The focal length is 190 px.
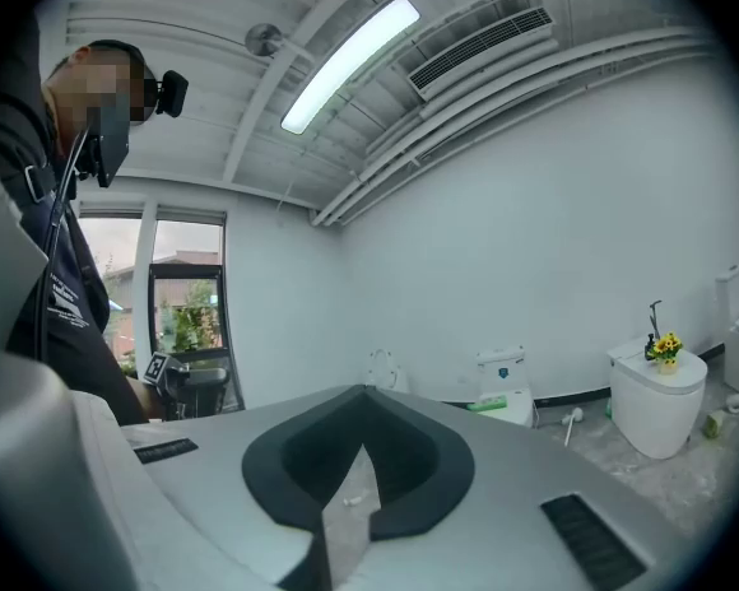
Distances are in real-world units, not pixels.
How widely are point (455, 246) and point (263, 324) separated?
150.6 cm

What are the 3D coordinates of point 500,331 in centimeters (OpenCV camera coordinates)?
(86.0, 24.6, 112.5)

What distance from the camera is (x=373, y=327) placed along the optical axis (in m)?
1.695

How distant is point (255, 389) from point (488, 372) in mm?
1426

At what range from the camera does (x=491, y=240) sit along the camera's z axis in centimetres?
118.4

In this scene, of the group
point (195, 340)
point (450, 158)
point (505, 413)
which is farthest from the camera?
point (450, 158)

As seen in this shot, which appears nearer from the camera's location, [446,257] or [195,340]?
[195,340]

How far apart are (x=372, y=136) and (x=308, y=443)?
77.29 inches

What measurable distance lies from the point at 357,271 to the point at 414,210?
770 millimetres

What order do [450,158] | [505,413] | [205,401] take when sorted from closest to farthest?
[205,401] → [505,413] → [450,158]

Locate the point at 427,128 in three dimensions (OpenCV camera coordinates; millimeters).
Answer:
(407, -1158, 1038)

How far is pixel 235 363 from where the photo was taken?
3.418 ft

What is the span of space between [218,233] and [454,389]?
2123mm

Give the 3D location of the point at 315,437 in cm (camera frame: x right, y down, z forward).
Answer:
(-2.2, 5.8, 6.8)

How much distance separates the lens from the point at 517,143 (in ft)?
3.348

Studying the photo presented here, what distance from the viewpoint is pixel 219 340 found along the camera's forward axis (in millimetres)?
1069

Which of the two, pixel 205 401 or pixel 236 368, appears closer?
pixel 205 401

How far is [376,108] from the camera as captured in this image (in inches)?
45.98

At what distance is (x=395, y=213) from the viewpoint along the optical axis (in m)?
1.635

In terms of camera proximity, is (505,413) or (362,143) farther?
(362,143)

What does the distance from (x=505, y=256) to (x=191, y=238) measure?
2.234 meters

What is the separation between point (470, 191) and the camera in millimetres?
1259

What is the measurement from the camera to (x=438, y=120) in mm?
969
